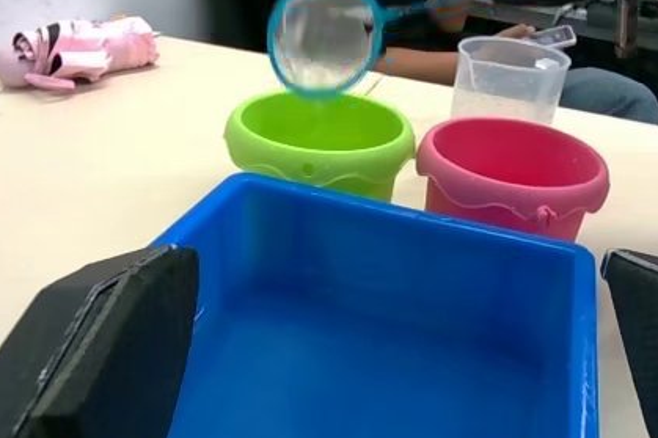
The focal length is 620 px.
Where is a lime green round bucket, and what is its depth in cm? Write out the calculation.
Location: (366, 154)
Edges: (229, 118), (410, 157)
Span in the image = √((410 - 229)² + (157 - 118)²) = 185 px
Real span ≈ 11.9 cm
Depth = focal length × real span / span in the image = 620 × 11.9 / 185 = 39.9 cm
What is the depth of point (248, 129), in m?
0.419
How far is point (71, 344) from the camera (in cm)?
6.4
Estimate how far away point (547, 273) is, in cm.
32.3
